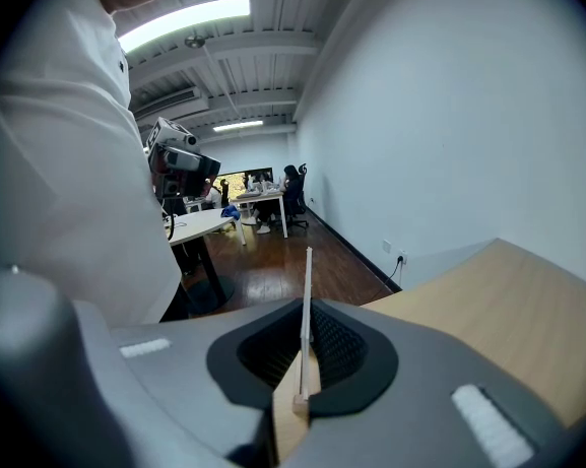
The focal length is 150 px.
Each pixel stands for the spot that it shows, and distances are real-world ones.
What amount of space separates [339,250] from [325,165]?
1.328 meters

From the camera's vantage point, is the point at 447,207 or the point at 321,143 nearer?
the point at 447,207

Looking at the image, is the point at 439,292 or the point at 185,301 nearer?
the point at 439,292

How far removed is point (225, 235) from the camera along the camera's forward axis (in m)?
3.033

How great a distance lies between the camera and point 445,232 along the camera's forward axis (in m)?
0.594

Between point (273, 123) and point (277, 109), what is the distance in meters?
0.545

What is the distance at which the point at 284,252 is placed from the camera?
2072 millimetres

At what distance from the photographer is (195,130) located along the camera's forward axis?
384.4cm

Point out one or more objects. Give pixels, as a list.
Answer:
- holder [298, 407]
- thin white card [304, 322]

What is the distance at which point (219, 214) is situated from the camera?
1.273 m

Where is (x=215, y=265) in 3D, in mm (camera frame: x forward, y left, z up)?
(1927, 1019, -420)

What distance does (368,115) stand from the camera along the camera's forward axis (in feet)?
3.211

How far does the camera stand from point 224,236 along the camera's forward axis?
117.03 inches

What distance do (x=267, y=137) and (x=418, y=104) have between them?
4762 mm

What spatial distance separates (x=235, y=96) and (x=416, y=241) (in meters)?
4.011

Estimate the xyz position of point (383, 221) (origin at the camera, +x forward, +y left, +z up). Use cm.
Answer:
(114.0, -74.7, 9.5)

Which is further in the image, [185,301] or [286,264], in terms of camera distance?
[286,264]

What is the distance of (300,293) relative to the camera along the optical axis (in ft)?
4.292
